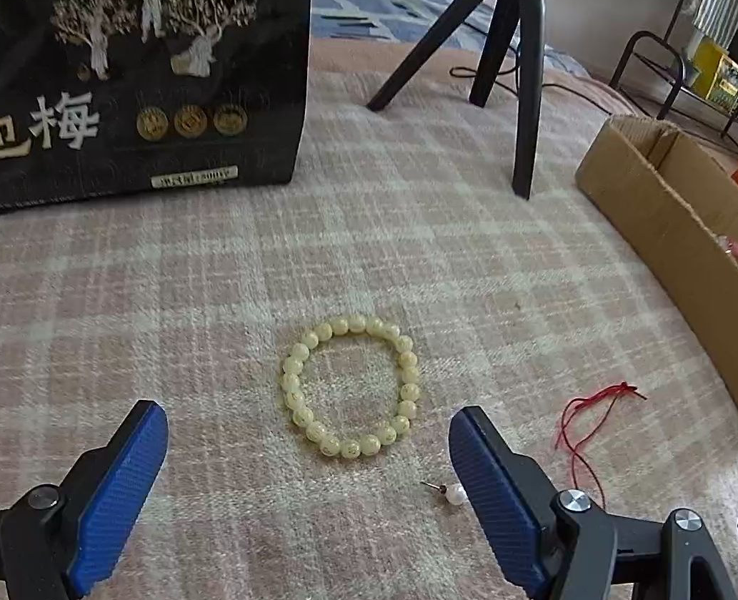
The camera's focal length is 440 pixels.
Tell me how far into the scene the spot at 648,80 sits, measured from the camera. I need it in millimetres.
About 1802 mm
Can you tell how far the spot at 51,460 is from the camera? I need it in millimetres.
About 124 mm
90 mm — is the spot at 384,464 closer than that to the camera? (yes/no)
No
